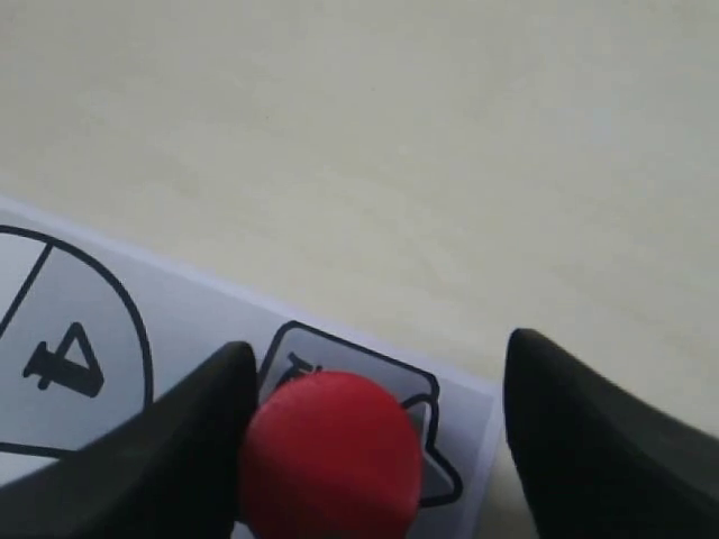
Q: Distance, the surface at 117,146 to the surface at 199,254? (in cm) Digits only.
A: 4.8
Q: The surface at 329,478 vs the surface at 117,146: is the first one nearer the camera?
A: yes
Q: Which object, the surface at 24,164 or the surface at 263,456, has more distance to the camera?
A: surface at 24,164
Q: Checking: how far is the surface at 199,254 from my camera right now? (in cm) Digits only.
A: 17.1
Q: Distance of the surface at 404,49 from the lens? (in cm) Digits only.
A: 19.7
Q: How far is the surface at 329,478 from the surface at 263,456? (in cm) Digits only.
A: 1.2
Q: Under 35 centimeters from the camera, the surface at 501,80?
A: yes
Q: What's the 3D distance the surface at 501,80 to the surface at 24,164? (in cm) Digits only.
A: 16.1
